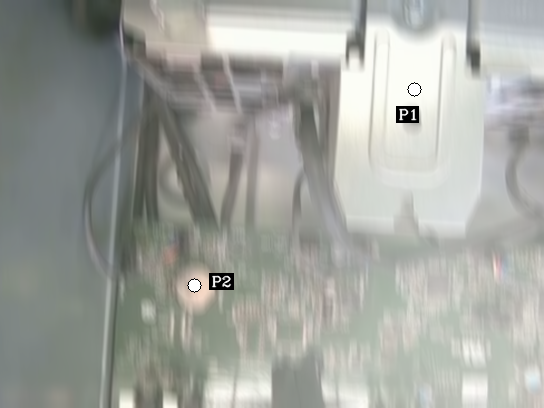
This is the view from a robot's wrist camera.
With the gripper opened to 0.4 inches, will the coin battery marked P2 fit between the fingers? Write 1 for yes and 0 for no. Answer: 0
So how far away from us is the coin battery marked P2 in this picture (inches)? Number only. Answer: 8.6
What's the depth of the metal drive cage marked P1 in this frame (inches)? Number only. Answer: 5.7
